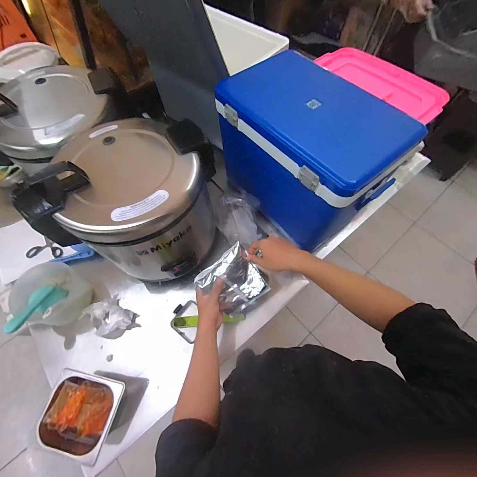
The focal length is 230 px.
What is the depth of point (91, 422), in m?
0.532
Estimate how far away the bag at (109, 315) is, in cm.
71.4
